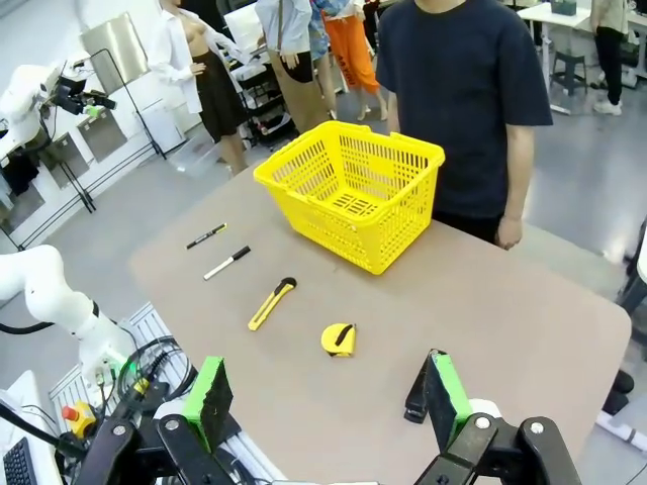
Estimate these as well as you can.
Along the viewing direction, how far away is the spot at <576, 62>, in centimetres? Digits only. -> 250.1
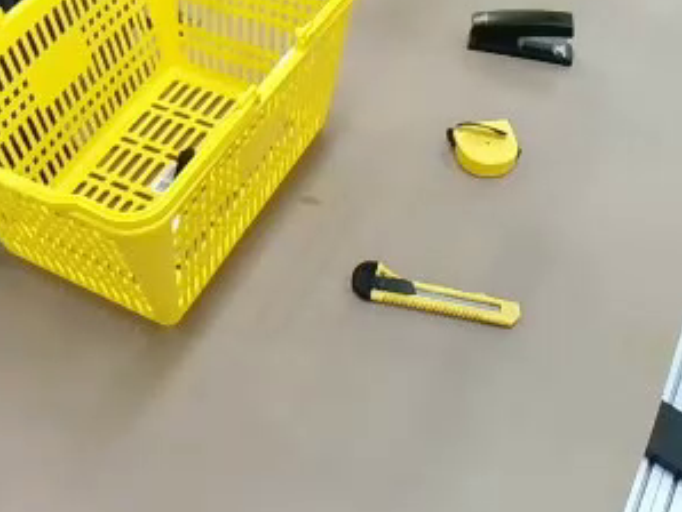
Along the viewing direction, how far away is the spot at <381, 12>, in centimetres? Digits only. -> 94.0
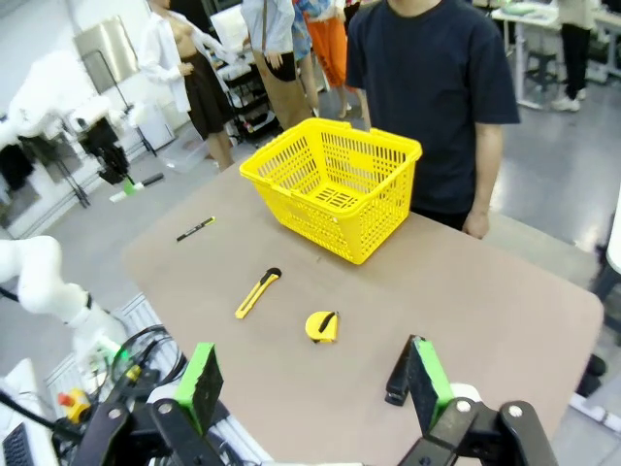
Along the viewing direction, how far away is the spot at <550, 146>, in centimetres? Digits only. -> 222.6
